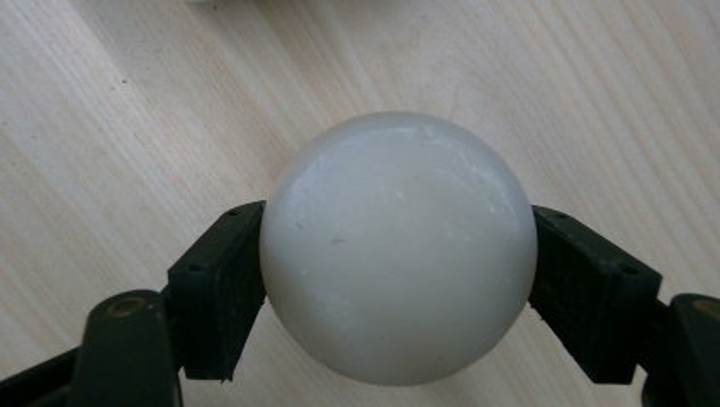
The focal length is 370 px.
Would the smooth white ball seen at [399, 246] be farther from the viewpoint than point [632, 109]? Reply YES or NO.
NO
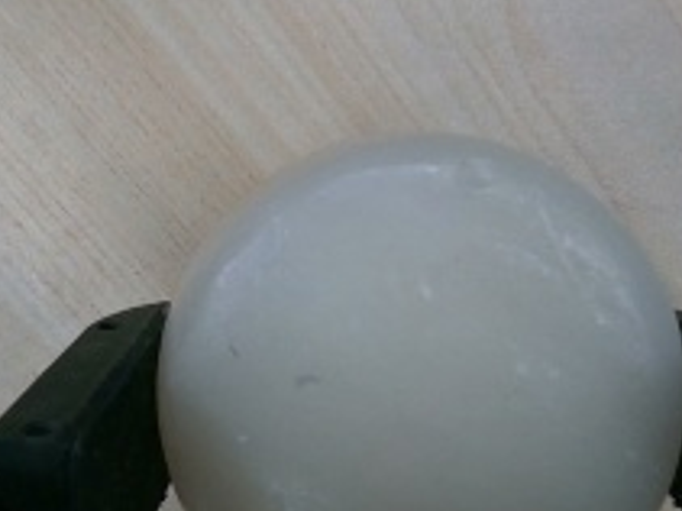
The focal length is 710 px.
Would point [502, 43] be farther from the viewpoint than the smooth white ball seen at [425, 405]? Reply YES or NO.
YES
